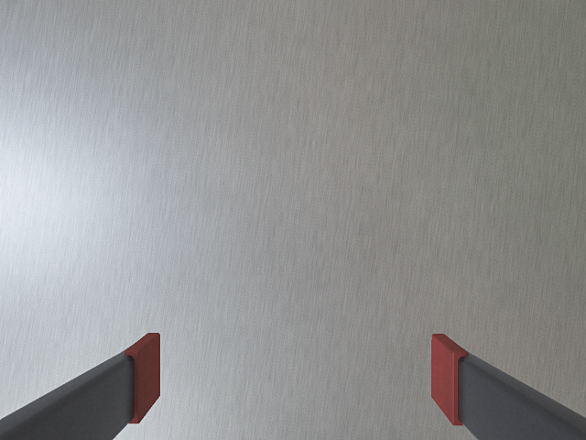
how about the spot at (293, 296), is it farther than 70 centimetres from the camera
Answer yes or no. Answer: No.
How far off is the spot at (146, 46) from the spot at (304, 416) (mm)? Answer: roughly 303 millimetres
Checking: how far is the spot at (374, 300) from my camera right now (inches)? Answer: Estimated at 10.9 inches.
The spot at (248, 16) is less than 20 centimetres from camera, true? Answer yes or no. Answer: No.
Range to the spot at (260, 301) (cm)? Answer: 27.7 centimetres, roughly.
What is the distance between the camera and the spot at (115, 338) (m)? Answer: Close to 0.276 metres.
